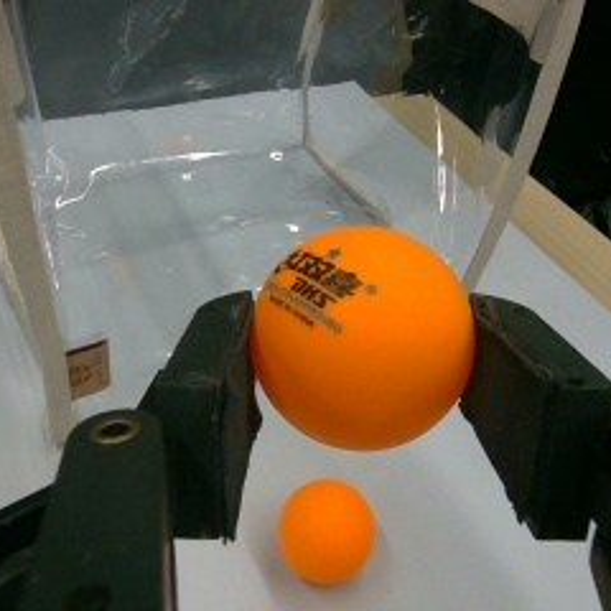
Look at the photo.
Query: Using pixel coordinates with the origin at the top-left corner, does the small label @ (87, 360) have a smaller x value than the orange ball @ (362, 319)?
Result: Yes.
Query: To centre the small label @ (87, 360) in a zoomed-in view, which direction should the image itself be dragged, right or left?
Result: Right.
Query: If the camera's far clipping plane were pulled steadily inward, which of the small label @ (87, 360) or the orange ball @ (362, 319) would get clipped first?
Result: The small label.
